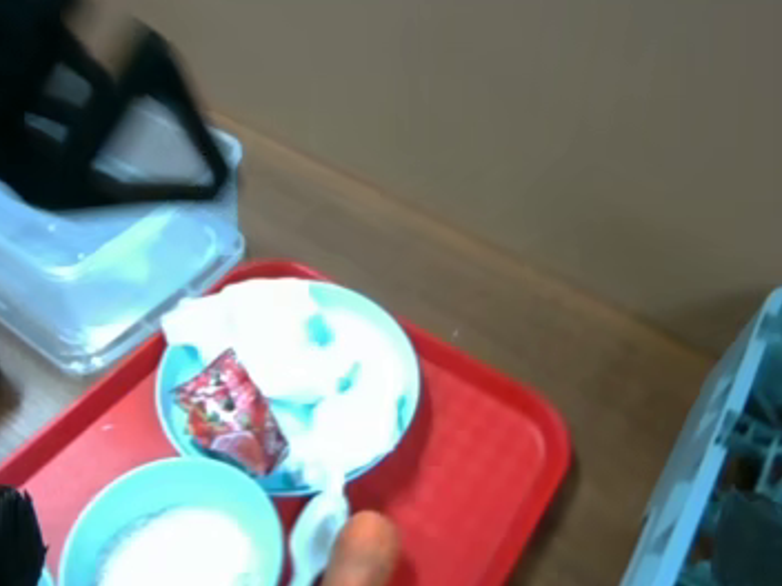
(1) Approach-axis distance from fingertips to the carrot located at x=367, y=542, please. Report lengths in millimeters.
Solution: 235 mm
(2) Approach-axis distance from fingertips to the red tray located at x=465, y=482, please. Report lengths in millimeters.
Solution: 305 mm
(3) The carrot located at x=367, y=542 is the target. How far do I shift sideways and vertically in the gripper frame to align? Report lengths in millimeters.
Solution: left: 4 mm, then down: 246 mm
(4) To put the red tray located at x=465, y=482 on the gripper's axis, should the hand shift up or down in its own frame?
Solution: down
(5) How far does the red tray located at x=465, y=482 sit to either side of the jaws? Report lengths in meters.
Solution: right: 0.060 m
